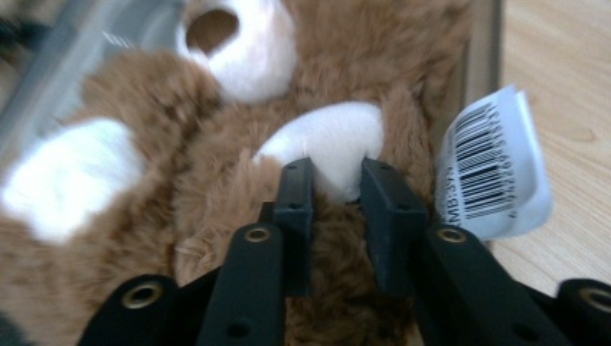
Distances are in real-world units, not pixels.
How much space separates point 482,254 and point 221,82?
4.56 inches

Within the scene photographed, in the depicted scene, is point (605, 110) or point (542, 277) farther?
point (605, 110)

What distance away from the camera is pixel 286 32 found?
0.417 ft

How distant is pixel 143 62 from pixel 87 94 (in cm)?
2.6

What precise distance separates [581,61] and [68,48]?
43.1 cm

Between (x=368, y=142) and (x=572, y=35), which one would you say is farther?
(x=572, y=35)

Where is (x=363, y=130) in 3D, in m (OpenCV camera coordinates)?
(0.023, -0.016, 0.122)

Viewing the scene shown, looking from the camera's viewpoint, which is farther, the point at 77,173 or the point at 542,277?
the point at 542,277

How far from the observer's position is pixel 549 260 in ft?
0.617

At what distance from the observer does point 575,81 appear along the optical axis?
22.3 cm

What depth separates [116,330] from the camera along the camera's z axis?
4.7 cm

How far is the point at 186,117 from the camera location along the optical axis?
131 mm

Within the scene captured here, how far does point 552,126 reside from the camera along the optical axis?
0.705ft

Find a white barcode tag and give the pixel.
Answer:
[497, 169]

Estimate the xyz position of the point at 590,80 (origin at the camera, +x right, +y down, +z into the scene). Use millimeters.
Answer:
(203, -66, 222)

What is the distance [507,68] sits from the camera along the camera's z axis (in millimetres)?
234

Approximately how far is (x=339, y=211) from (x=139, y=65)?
0.103 metres

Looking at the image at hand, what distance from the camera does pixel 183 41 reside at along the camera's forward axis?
0.139 metres
